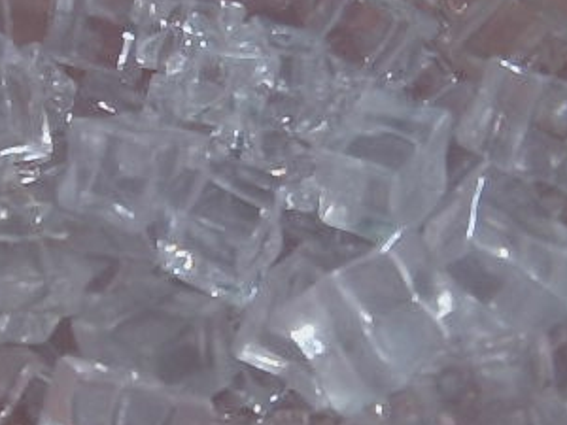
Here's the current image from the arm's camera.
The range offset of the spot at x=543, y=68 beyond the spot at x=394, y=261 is 0.06 m.
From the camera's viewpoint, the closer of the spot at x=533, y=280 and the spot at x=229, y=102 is the spot at x=533, y=280.
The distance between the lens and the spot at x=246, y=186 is 0.19 m.
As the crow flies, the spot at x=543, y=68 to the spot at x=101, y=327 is 0.12 m.
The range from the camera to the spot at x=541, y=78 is 0.20 m.
